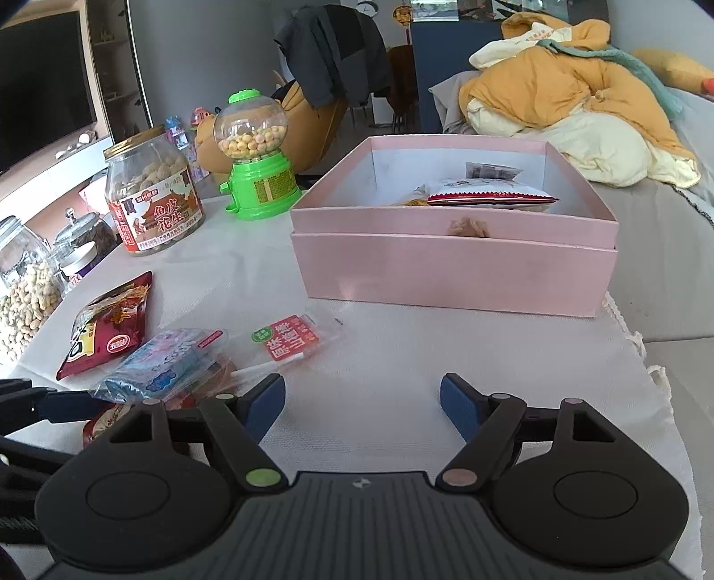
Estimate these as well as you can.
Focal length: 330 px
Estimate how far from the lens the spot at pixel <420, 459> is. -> The estimated depth of the spot at pixel <420, 459> from the camera is 13.2 centimeters.
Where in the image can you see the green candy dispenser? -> <257, 165>
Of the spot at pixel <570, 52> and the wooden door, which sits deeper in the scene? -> I don't see a wooden door.
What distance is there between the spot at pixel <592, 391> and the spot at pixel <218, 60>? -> The distance from the spot at pixel <592, 391> to the spot at pixel <218, 60> is 410.2 centimeters.
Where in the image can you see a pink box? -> <451, 277>
